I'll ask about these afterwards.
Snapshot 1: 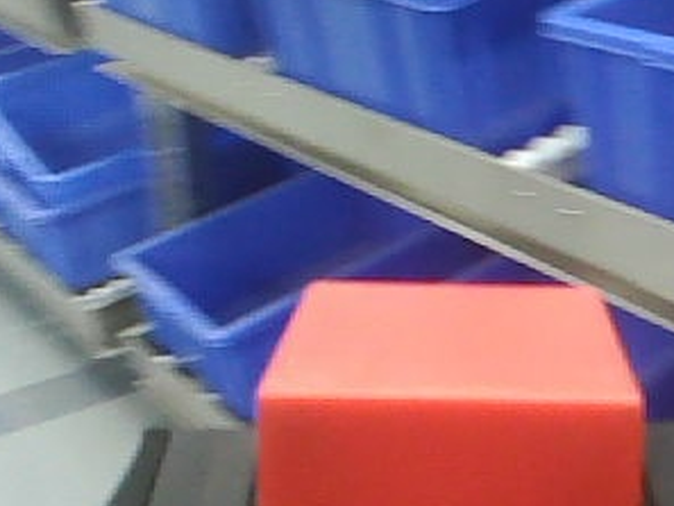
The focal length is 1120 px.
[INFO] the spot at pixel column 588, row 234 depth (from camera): 0.9 meters
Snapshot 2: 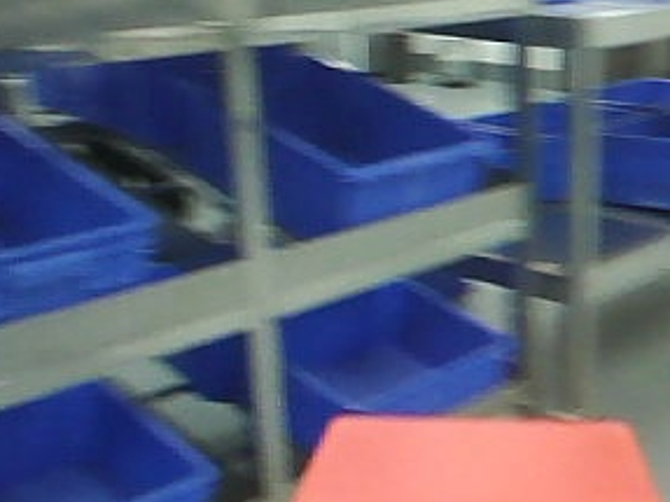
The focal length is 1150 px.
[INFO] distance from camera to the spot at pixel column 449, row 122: 2.1 meters
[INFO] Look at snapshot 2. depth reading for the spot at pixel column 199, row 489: 1.8 meters
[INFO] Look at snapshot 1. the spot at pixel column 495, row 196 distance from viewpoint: 1.0 meters
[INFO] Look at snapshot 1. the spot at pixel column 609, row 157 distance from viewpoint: 0.9 meters
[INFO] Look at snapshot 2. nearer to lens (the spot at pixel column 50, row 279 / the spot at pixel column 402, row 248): the spot at pixel column 50, row 279
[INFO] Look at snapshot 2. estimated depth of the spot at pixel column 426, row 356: 2.4 meters
